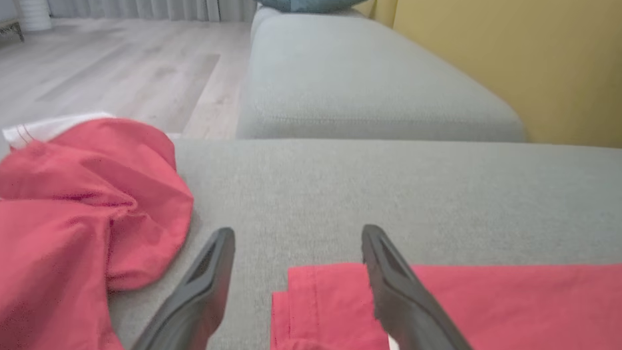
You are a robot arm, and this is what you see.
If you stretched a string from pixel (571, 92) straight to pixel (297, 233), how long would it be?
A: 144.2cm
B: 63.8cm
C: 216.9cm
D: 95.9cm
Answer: B
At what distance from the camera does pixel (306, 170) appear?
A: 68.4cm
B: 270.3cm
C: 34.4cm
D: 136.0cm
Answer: C
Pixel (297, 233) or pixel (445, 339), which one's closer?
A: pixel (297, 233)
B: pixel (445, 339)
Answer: B
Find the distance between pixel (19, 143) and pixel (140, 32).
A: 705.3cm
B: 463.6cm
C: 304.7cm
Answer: C
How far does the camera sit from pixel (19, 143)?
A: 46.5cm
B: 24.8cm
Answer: B
